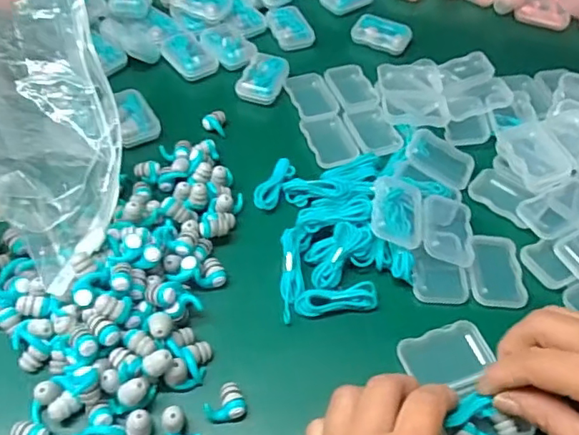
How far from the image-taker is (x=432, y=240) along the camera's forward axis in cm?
37.8

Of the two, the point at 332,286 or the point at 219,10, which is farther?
the point at 219,10

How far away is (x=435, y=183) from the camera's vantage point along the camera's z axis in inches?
16.72

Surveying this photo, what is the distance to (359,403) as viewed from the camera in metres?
0.290

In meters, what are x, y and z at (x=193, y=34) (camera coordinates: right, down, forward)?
(-0.092, -0.174, 0.529)

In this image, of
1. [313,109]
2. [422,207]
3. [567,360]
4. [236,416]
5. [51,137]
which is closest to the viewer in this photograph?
[567,360]

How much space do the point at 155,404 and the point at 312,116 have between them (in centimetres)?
26.8

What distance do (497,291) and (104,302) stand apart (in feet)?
0.835

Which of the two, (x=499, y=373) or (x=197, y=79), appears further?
(x=197, y=79)

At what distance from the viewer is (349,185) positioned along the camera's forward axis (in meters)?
0.414

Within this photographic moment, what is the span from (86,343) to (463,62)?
406mm

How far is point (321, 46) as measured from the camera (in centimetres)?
57.8

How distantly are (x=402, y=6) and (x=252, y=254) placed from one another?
1.272 ft

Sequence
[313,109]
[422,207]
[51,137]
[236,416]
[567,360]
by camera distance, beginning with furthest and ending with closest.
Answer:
[313,109] > [422,207] > [51,137] > [236,416] > [567,360]

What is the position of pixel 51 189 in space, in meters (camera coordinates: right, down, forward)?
(-0.145, -0.017, 0.337)

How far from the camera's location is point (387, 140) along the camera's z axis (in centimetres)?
46.4

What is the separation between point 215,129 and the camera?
45.7 cm

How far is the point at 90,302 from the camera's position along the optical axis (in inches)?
12.74

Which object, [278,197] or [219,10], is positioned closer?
[278,197]

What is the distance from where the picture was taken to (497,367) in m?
0.305

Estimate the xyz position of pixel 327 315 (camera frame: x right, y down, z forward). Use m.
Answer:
(0.024, 0.064, 0.359)

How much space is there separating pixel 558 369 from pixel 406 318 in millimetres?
106

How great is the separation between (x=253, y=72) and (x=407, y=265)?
0.233 meters
